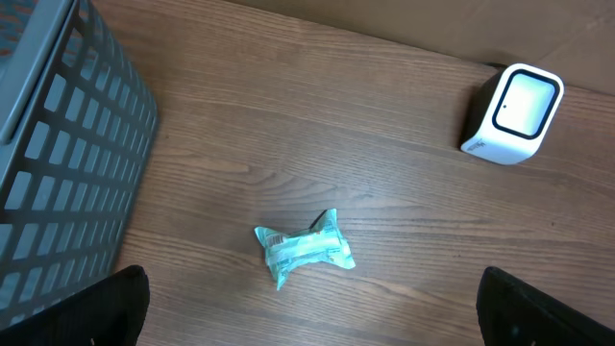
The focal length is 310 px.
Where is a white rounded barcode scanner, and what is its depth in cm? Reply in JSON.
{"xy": [515, 102], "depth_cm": 42.4}
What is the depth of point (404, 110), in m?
0.492
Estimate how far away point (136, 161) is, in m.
0.408
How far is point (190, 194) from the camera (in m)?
0.449
